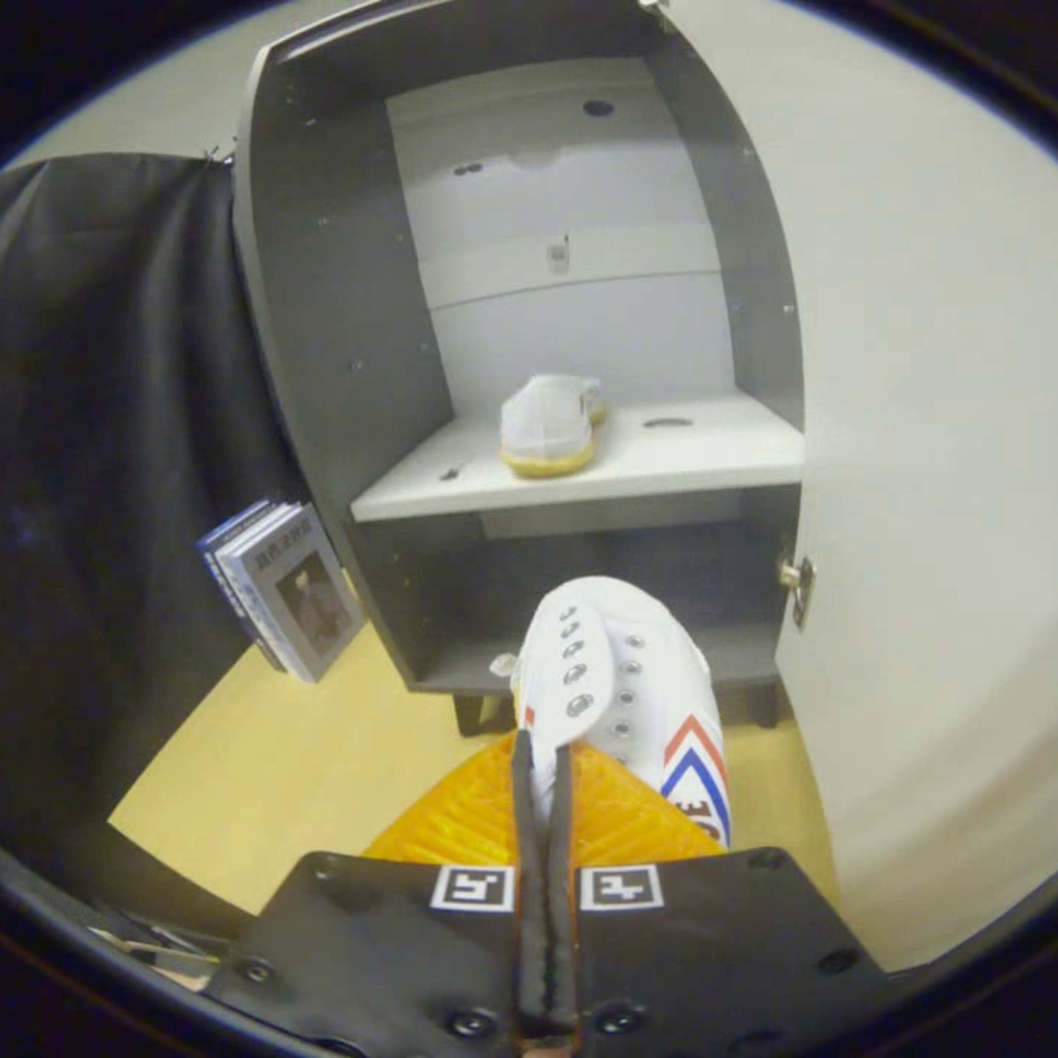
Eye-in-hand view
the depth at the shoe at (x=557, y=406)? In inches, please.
11.6in.
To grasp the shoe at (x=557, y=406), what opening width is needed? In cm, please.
Maybe 5.9cm.
